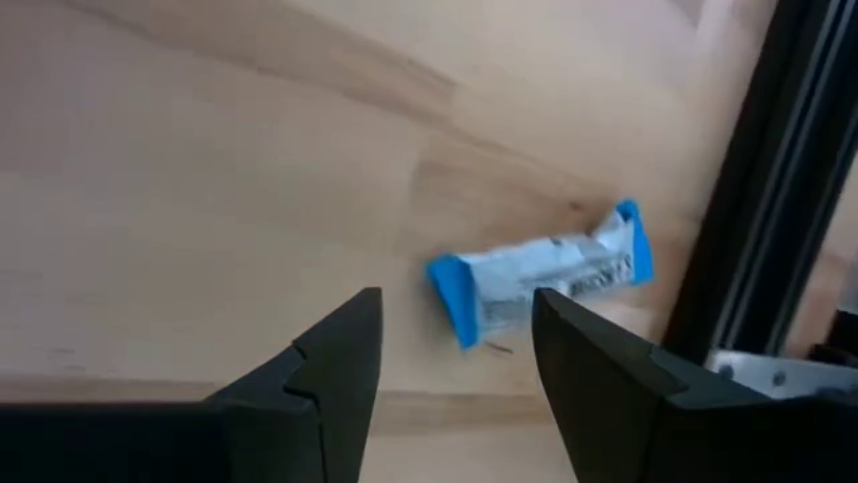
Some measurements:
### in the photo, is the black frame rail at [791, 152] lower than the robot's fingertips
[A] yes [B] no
[B]

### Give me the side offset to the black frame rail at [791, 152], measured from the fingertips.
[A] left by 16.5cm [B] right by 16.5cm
[B]

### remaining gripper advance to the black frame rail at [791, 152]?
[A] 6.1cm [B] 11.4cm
[B]

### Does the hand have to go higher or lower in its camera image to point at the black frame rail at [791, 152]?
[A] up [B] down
[A]

